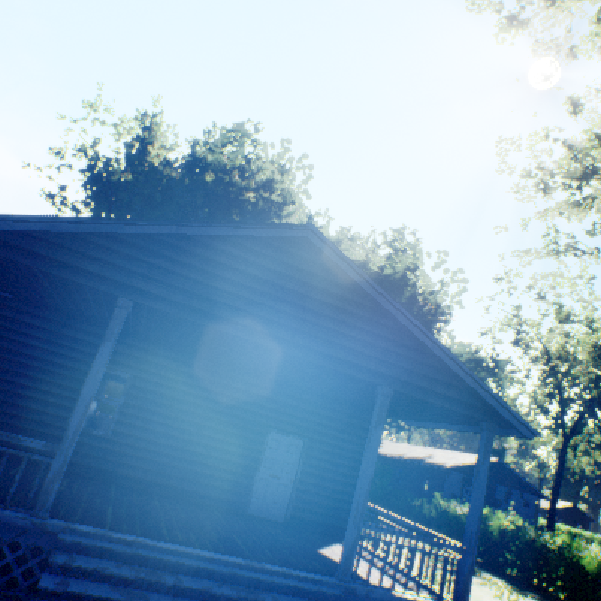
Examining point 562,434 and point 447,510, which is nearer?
point 447,510

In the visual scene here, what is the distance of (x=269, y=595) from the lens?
24.2 feet

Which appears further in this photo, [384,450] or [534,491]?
[384,450]

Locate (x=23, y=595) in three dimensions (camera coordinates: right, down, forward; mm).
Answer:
(-3877, 4133, 6753)

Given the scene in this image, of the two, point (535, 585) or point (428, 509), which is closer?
point (535, 585)

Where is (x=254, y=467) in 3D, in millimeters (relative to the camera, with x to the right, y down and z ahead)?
(-1228, 4508, 12961)

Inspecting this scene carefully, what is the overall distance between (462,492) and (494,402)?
1493 inches

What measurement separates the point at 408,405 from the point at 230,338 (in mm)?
4518

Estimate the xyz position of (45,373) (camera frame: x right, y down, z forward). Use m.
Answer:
(-6.20, 1.77, 11.72)

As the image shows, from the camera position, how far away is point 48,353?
11818 millimetres

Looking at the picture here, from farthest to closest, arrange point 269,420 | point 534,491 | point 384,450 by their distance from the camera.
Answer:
point 384,450
point 534,491
point 269,420

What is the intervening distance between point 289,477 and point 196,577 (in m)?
6.14

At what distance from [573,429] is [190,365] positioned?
46.7m

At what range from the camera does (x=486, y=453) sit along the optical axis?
9631mm

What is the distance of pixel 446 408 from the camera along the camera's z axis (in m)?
9.66

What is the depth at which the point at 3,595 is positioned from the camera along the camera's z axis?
668cm

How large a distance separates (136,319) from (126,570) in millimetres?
4507

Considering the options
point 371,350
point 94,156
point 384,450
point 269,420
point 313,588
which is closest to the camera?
point 313,588

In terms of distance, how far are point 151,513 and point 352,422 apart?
6403 millimetres

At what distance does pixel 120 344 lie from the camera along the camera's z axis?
12.4m

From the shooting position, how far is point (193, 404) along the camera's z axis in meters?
12.7

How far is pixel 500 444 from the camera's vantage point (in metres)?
71.0

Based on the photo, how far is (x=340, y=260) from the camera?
873cm
